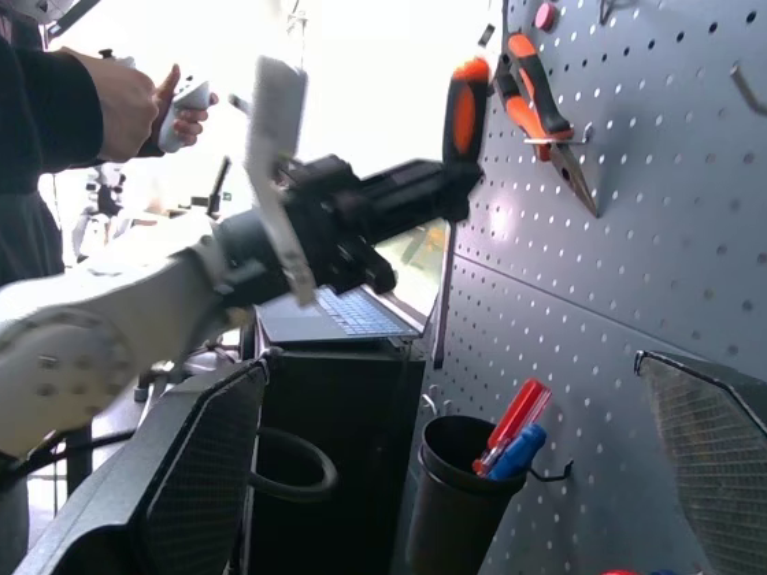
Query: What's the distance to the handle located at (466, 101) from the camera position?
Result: Around 26.4cm.
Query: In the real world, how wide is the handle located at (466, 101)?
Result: Around 2.0cm.
